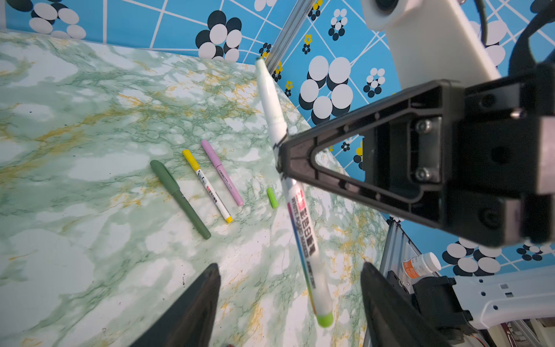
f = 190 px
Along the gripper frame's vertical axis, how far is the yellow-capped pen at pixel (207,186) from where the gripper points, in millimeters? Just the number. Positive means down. 93
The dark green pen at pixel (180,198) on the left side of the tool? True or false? true
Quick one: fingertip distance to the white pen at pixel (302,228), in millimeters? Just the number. 21
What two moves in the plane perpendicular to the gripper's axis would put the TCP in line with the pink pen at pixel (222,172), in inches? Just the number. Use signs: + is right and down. (-4.7, 3.5)
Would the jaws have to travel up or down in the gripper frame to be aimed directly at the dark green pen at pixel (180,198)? down
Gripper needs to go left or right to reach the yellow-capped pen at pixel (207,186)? left
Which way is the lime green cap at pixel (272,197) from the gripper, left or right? left
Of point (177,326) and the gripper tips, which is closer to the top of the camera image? the gripper tips
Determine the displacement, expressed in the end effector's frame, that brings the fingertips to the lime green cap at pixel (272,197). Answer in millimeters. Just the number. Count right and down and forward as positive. (-30, 153, 262)
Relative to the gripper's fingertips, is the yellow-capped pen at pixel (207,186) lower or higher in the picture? higher
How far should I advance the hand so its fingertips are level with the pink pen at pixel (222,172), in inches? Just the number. 9.8
